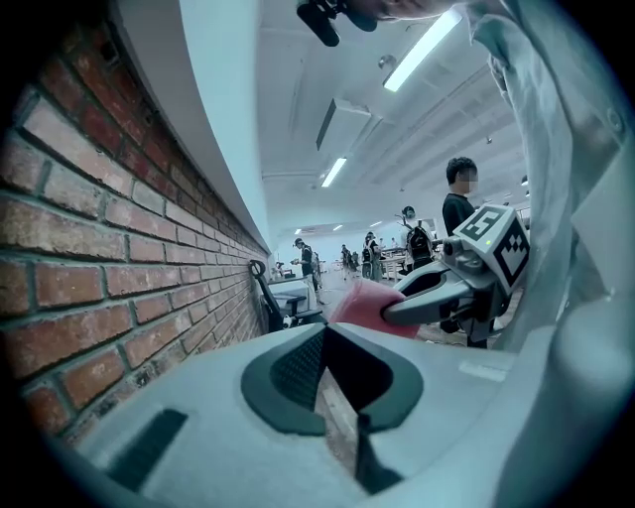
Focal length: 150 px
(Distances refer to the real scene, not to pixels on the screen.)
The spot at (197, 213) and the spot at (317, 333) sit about 0.6 metres from each other.
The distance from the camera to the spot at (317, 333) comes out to 0.1 metres.
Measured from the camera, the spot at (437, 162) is 3.4 metres away.
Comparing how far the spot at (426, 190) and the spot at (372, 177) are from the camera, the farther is the spot at (426, 190).
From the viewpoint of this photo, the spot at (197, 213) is 0.5 metres away.
